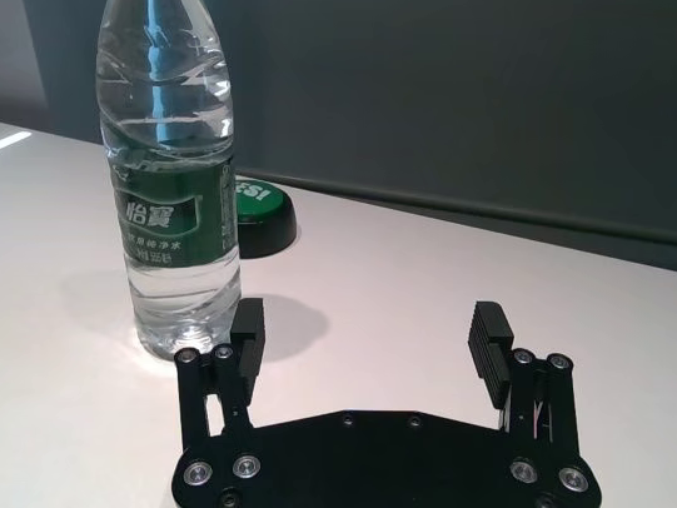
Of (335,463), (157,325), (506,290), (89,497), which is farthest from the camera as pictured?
(506,290)

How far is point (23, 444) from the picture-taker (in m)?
0.23

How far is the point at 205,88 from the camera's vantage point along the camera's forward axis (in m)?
0.20

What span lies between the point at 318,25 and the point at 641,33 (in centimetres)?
41.2

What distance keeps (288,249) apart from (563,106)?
1.594ft

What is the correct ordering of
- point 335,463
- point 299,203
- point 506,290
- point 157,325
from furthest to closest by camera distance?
point 299,203 → point 506,290 → point 157,325 → point 335,463

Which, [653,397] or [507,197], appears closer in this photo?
[653,397]

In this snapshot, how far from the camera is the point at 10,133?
0.55 m

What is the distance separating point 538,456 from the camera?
10.6cm

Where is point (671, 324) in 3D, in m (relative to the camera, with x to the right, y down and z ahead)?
(0.237, 0.050, 0.349)

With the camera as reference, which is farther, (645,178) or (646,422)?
(645,178)

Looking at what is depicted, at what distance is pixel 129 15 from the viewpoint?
18.9 cm

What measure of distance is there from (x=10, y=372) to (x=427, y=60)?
2.008 ft

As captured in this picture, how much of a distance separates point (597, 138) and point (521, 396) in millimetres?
660

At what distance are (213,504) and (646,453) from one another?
247 mm

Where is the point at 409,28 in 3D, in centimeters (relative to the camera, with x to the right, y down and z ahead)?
(9.6, -30.4, 66.0)

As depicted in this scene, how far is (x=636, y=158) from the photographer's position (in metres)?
0.68

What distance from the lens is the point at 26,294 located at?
0.32 meters

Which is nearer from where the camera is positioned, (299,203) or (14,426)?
(14,426)

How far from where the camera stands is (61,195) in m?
0.43

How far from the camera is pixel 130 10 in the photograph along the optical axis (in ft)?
0.62

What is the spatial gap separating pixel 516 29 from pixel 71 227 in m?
0.57

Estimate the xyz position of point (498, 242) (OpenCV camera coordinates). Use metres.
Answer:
(0.139, -0.010, 0.427)
